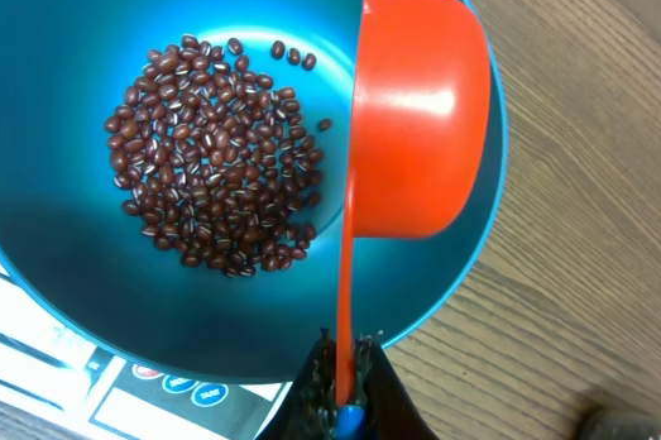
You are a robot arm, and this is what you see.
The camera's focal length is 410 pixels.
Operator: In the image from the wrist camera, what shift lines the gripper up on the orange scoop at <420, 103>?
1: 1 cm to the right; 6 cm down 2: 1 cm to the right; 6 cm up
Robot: 2: 1 cm to the right; 6 cm up
